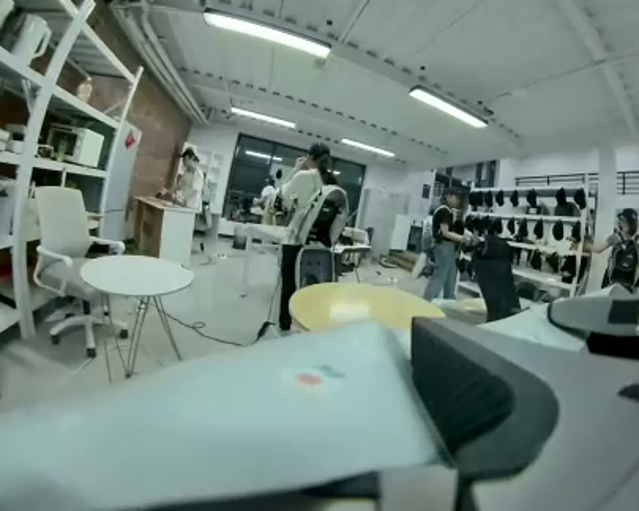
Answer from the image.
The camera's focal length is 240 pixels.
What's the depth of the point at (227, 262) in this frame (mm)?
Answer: Roughly 3850 millimetres.
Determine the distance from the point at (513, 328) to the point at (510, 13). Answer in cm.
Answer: Roughly 235.6 centimetres.
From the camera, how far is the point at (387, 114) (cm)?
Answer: Roughly 343.7 centimetres.
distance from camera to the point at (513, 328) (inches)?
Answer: Roughly 6.6 inches.
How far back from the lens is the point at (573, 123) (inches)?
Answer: Roughly 66.8 inches.
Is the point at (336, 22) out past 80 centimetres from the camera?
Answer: Yes.
